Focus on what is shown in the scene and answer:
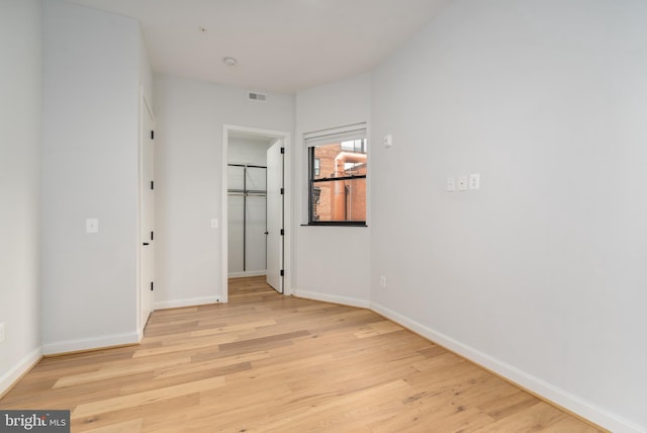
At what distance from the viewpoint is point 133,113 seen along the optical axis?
2.61 metres

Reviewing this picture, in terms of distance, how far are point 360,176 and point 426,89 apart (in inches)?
50.4

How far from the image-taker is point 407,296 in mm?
2998

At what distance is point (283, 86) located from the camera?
12.9 feet

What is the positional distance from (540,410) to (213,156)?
3933 millimetres

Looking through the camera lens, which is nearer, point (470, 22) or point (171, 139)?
point (470, 22)

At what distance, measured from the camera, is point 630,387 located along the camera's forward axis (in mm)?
1496

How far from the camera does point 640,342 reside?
1.46 metres

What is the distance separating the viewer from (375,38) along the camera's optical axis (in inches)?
115

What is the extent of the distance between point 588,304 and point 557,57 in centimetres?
147

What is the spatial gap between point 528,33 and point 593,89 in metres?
0.60

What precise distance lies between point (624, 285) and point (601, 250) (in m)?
0.20

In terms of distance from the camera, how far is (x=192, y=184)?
3707mm

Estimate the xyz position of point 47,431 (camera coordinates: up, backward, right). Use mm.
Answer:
(-1146, -1556, -1475)

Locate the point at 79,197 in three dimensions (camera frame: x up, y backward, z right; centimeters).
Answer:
(16, -244, -204)

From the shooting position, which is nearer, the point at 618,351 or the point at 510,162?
the point at 618,351

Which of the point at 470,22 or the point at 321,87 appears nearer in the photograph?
the point at 470,22

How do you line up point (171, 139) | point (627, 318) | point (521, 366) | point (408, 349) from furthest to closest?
point (171, 139)
point (408, 349)
point (521, 366)
point (627, 318)

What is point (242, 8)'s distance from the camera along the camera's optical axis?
248 cm

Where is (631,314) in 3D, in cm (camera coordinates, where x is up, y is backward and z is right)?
(-50, -149, 158)

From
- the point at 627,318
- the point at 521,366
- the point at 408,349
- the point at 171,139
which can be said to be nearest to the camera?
the point at 627,318

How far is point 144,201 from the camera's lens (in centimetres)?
292

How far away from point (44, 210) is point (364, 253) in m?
3.09
